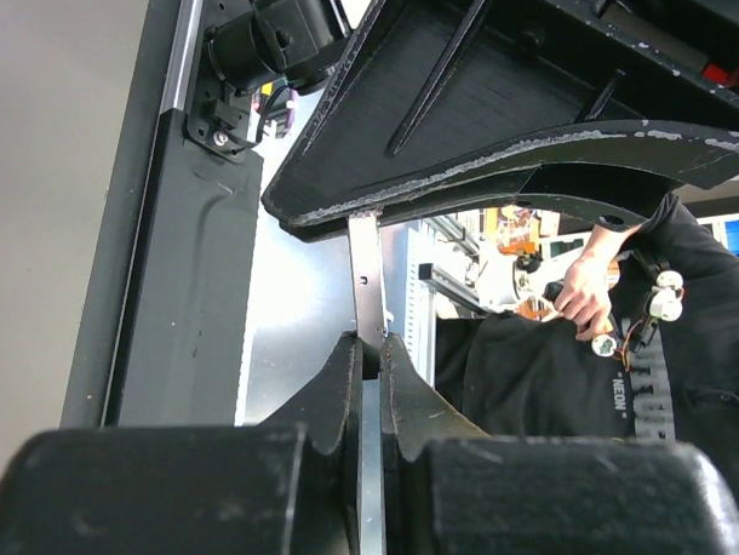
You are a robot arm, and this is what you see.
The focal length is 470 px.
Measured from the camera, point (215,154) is 0.453 metres away.
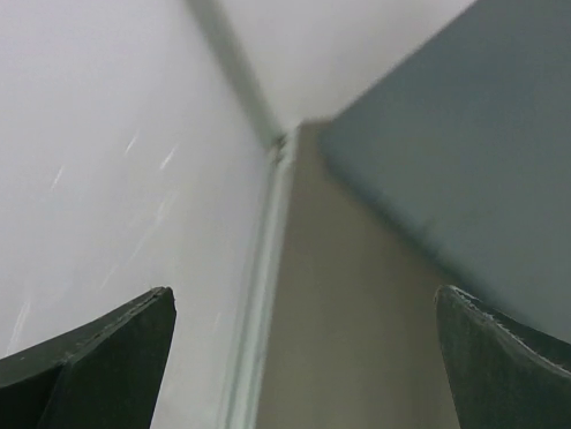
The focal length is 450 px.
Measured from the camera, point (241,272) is 0.631 metres away.
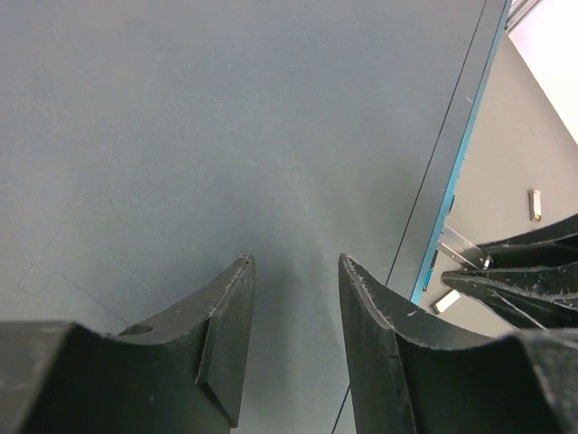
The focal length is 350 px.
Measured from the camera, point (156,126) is 0.178 metres away.
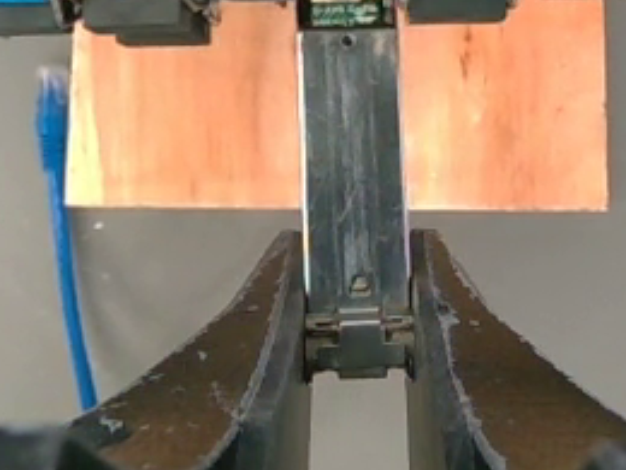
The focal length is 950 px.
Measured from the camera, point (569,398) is 0.088 metres away.
